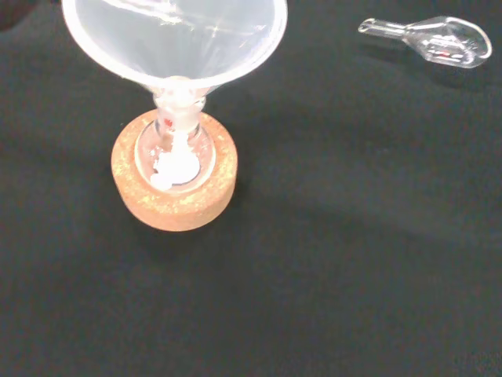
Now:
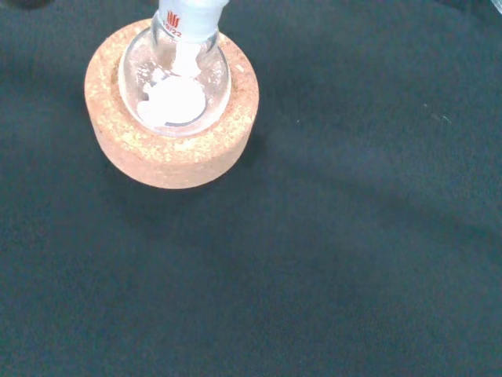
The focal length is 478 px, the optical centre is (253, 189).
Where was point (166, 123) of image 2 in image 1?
[172, 185]
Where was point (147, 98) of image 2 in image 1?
[156, 172]
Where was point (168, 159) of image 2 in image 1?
[176, 211]
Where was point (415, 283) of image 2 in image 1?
[371, 281]
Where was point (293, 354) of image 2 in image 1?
[283, 343]
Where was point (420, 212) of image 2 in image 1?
[371, 226]
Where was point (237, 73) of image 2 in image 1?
[219, 142]
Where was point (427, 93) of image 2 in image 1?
[369, 132]
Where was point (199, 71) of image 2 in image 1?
[191, 148]
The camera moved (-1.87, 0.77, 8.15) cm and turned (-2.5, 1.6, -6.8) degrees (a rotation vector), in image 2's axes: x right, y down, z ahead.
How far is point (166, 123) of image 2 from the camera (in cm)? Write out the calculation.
In image 1: (172, 185)
Lens distortion: small
Without the rotation = (172, 185) rotated by (2.5, -1.6, 6.8) degrees = (160, 154)
Disparity in y = 154 − 123 = 31 px
Pixels from centre = 154 − 189 = -35 px
Depth = (focal length × move down − pixels from centre × move ahead) / disparity = (478 × 0.77 − (-35) × 8.15) / 31 = (368.06 − (-285.25)) / 31 = 653.31 / 31 = 21.1 cm
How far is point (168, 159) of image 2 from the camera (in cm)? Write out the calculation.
In image 1: (176, 211)
Lens distortion: small
Without the rotation = (176, 211) rotated by (2.5, -1.6, 6.8) degrees = (161, 180)
Disparity in y = 180 − 159 = 21 px
Pixels from centre = 180 − 189 = -9 px
Depth = (focal length × move down − pixels from centre × move ahead) / disparity = (478 × 0.77 − (-9) × 8.15) / 21 = (368.06 − (-73.35)) / 21 = 441.41 / 21 = 21.0 cm
